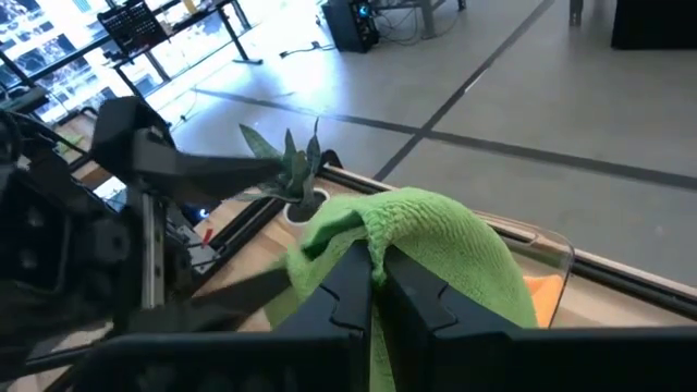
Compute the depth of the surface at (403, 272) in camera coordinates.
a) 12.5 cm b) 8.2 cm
b
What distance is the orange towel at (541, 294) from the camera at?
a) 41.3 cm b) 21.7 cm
a
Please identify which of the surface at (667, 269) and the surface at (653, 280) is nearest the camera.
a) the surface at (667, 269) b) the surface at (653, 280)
b
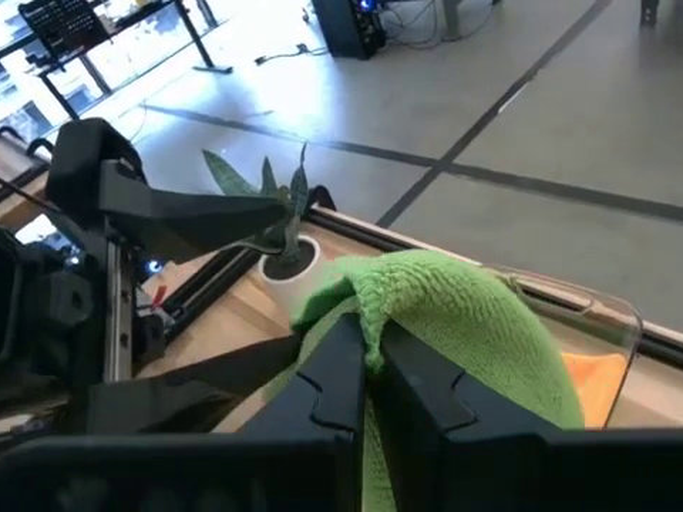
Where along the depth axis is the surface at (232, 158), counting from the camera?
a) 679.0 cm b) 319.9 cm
b
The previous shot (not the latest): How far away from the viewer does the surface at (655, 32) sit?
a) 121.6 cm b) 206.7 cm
b
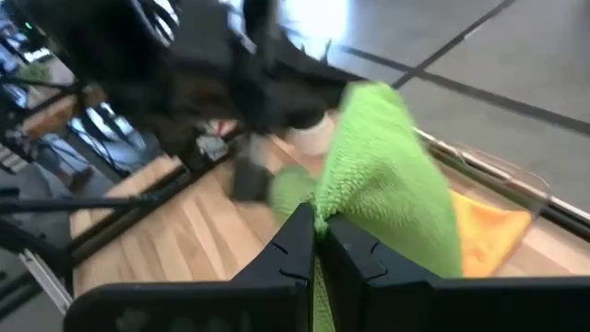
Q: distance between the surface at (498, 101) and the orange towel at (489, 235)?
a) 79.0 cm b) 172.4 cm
b
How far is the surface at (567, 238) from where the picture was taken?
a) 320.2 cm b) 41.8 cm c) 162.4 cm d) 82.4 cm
b
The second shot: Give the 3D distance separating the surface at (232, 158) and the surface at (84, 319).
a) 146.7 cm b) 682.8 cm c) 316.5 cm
c
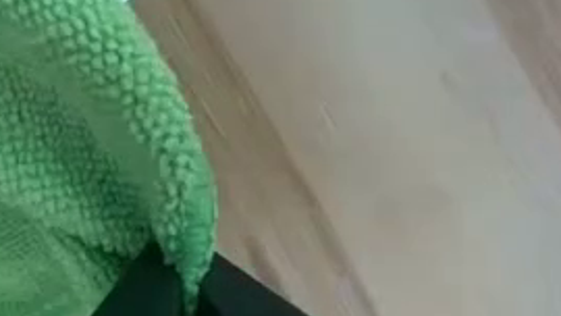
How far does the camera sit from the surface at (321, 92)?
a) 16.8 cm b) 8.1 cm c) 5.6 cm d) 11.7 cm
a
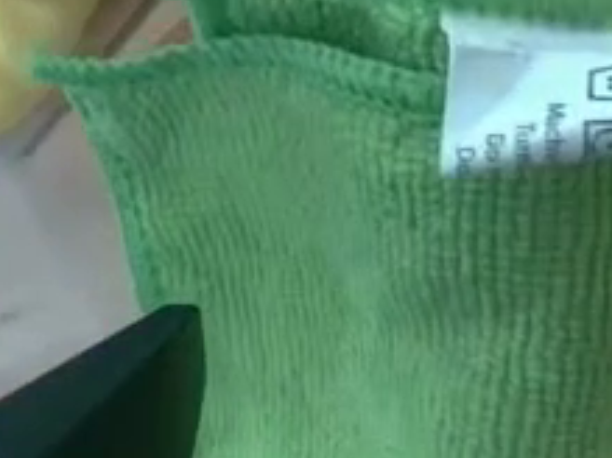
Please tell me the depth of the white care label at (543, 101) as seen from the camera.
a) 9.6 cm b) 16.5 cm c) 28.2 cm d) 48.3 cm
a
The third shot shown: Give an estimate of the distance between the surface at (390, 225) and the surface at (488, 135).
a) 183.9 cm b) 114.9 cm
a
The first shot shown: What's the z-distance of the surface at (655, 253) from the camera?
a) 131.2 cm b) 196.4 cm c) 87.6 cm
a
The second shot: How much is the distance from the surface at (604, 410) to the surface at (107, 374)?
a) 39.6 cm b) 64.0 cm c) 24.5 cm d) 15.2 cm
a
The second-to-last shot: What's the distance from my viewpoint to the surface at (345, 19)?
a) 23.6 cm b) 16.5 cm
b
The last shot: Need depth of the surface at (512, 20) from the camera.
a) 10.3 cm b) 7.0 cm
a
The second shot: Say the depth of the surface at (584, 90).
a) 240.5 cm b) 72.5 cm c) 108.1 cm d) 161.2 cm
a
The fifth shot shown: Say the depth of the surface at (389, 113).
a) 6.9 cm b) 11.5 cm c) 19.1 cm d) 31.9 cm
b
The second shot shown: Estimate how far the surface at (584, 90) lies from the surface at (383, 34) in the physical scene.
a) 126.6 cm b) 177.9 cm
b
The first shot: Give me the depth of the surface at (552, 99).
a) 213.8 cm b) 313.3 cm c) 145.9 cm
a
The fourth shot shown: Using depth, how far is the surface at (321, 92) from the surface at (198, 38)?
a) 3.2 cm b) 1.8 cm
a
